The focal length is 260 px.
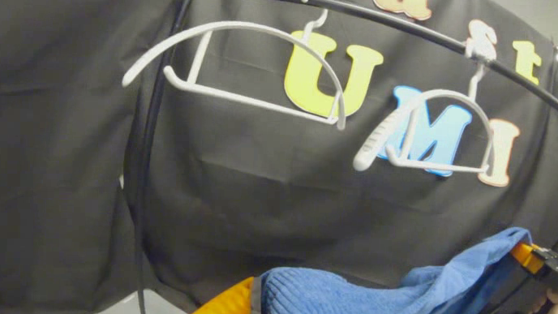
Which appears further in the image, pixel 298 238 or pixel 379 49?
pixel 298 238

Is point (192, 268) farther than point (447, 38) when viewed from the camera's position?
Yes

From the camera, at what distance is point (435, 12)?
765 mm

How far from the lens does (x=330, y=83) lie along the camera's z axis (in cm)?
88.3

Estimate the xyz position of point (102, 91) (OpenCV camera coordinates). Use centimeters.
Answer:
(-60.0, -24.8, 70.7)

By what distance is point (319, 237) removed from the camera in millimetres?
969

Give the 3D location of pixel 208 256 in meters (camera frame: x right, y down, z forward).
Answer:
(-0.299, 0.498, 1.024)

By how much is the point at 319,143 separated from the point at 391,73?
408mm

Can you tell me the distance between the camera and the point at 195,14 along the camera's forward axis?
81.0cm

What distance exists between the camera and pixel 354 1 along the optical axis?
0.805m

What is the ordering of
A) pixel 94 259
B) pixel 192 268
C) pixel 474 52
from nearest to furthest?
pixel 474 52, pixel 94 259, pixel 192 268

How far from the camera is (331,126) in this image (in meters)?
0.893

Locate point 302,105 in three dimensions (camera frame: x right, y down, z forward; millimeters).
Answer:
(86, -208, 897)

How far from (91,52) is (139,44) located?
21.3cm

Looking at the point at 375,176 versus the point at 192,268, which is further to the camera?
the point at 192,268

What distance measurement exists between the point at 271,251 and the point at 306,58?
2.780 ft

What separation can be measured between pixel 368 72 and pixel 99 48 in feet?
3.115

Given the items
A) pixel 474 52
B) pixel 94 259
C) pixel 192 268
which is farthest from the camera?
pixel 192 268

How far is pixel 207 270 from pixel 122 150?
70.6 centimetres

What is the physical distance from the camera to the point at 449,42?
0.261 metres

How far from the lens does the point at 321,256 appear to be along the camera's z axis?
3.235ft

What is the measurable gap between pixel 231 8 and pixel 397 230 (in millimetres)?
1188

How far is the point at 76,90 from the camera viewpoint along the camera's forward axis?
0.611 metres
